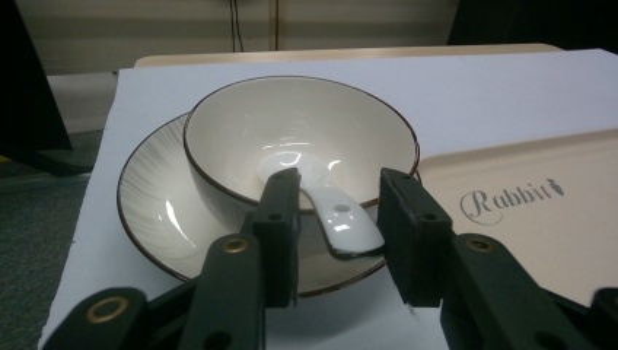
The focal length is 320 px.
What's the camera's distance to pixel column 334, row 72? 401mm
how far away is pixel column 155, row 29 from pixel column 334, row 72 1104mm
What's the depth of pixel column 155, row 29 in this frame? 1206mm
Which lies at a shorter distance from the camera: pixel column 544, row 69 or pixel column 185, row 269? Pixel column 185, row 269
